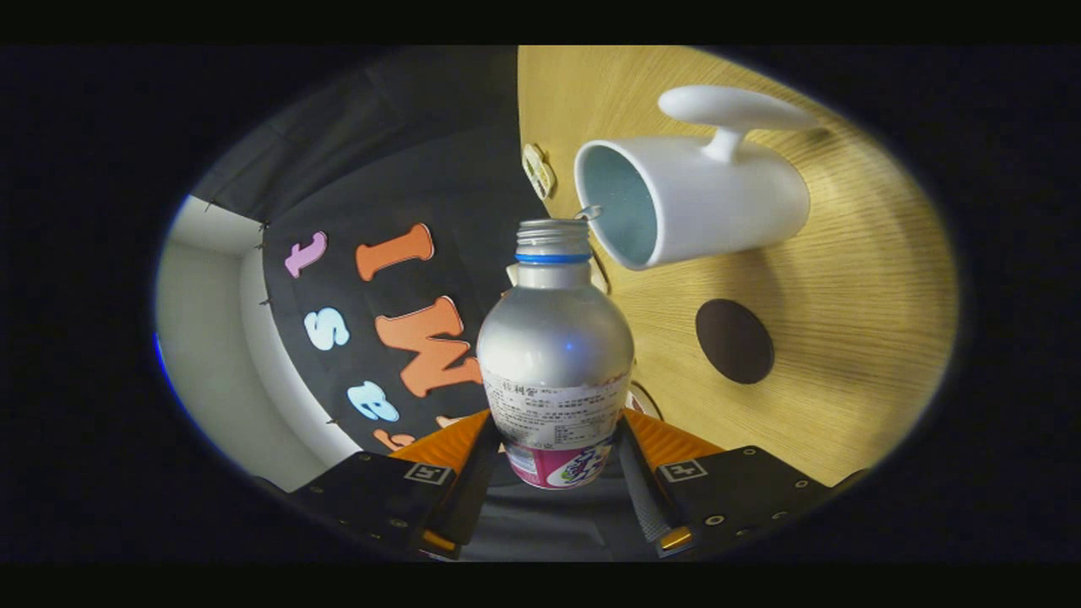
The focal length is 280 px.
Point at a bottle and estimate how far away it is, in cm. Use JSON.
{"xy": [553, 340], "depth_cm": 9.1}
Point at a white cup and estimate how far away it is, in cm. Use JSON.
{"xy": [688, 174], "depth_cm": 7.2}
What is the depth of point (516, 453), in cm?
11.9
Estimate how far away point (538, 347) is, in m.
0.091
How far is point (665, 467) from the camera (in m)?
0.072
